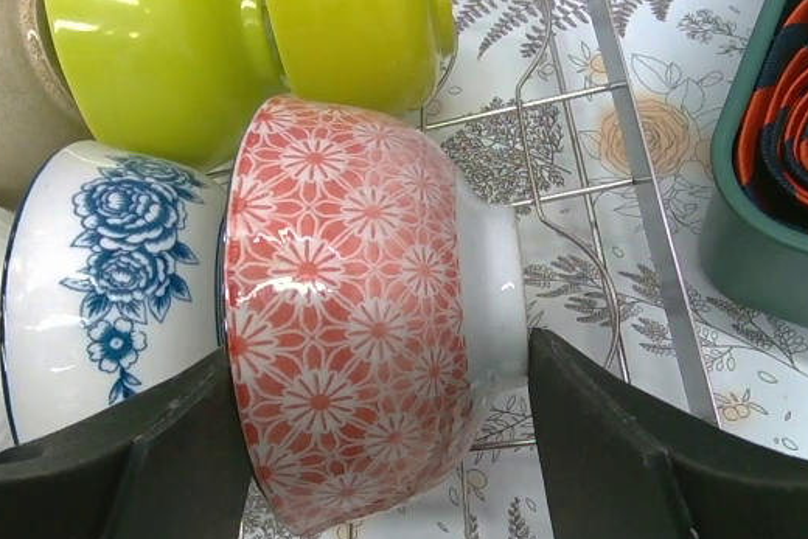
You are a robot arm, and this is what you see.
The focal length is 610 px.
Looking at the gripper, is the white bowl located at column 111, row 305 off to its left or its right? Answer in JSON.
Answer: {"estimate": "left"}
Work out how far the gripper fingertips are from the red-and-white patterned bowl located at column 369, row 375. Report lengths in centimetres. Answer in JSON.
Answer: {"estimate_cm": 3.3}
